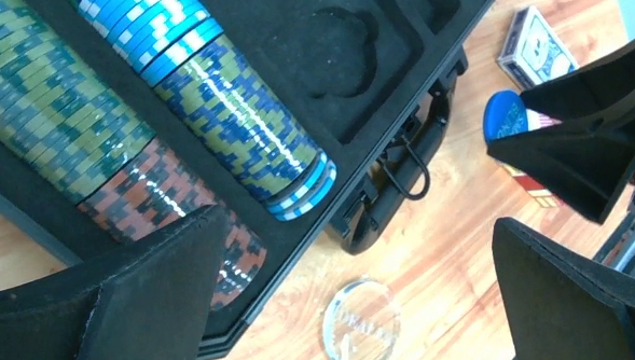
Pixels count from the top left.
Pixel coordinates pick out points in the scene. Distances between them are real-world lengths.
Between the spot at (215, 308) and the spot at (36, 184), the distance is 8.0cm.
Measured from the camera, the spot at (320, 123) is 23.6cm away.
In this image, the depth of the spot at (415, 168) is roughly 30.6cm.
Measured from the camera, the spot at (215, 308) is 19.5cm away.
